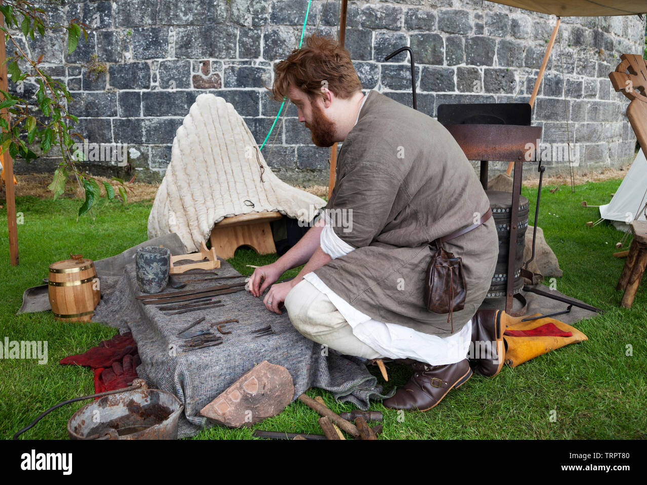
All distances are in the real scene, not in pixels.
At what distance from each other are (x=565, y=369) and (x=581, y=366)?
0.11m

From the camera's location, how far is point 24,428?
2.11 m

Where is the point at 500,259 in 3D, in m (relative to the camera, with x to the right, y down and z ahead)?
(1.24, 0.12, 3.61)

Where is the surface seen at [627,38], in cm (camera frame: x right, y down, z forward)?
(596, -400, 1008)

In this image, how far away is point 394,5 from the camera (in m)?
7.33

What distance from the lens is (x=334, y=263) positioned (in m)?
2.50

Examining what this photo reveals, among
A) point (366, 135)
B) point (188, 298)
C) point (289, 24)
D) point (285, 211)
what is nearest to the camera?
point (366, 135)

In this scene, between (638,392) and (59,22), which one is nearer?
(638,392)

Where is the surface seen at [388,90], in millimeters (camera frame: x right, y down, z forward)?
(938, -2200, 7438)

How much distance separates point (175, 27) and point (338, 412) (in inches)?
250

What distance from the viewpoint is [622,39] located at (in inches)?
389

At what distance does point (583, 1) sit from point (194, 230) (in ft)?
13.5

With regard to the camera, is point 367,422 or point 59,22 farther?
point 59,22

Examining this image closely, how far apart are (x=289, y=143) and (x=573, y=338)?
5.24 meters

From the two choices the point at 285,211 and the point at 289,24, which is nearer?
the point at 285,211

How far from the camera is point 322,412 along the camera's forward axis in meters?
2.50

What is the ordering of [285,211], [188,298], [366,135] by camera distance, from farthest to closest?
1. [285,211]
2. [188,298]
3. [366,135]

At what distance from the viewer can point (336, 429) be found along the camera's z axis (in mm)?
2332

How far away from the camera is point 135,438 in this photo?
6.14 ft

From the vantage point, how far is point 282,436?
2352 millimetres

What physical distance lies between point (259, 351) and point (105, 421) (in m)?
0.76

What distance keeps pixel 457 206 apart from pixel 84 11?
282 inches

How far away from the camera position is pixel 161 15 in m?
7.18
